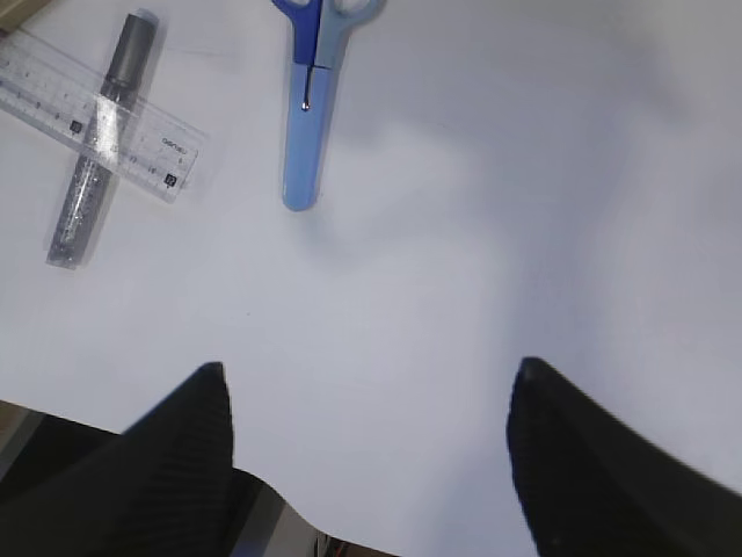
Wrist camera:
the blue scissors @ [311, 94] lateral side: left
the blue scissors @ [311, 94] vertical misalignment, end effector frame (centimeters; use signs: + is up): 3.2
